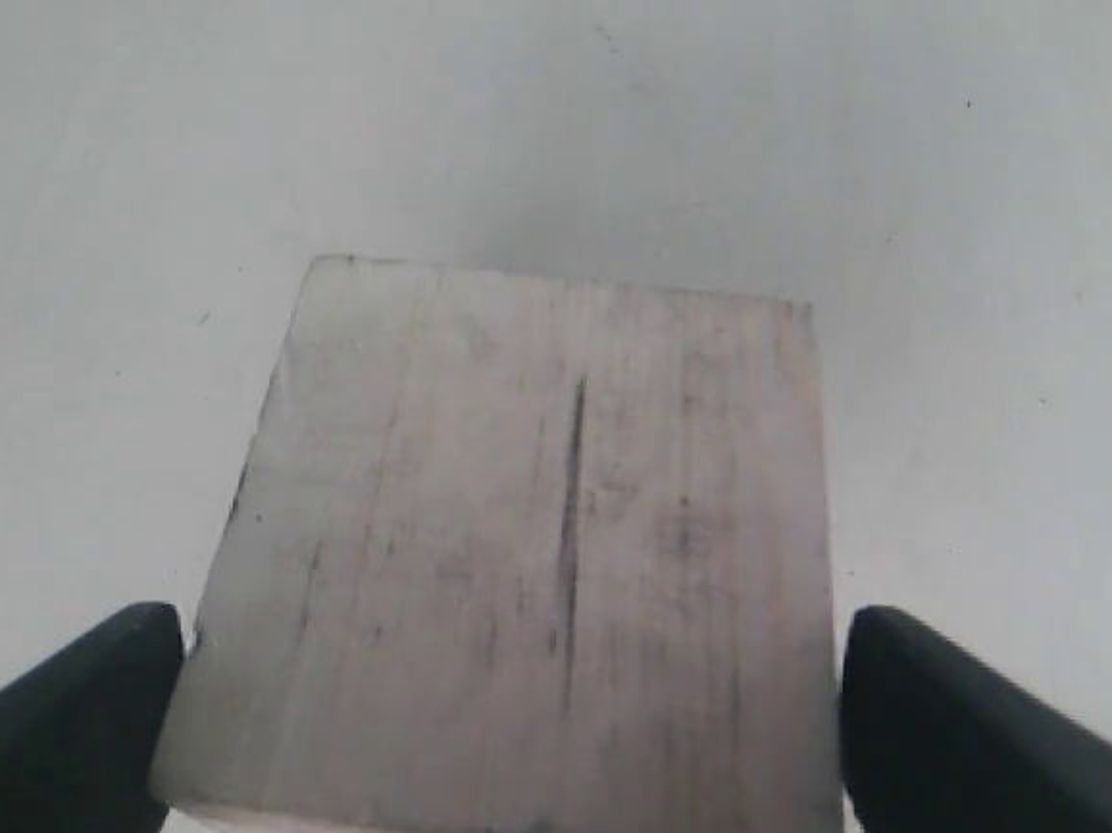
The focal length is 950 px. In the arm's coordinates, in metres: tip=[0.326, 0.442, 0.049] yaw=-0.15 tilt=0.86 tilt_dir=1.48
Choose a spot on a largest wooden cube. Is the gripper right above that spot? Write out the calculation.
Largest wooden cube: pixel (535, 543)
Where the gripper would land: (508, 660)
Offset right in the image: about 0.004 m
Offset up in the image: about 0.014 m
Image right, in the arm's axes = (cos(yaw), sin(yaw)) = (cos(-0.15), sin(-0.15)) = (0.989, -0.149)
Image up, in the arm's axes = (-sin(yaw), cos(yaw)) = (0.149, 0.989)
Move = offset right * image right + offset up * image up = 0.004 * (0.989, -0.149) + 0.014 * (0.149, 0.989) = (0.006, 0.013) m
Target = tip + move = (0.326, 0.442) + (0.006, 0.013) = (0.332, 0.455) m
Length of the move = sqrt(0.006^2 + 0.013^2) = 0.014 m
Lined up (within 0.02 m)? 0.014 < 0.02, so yes
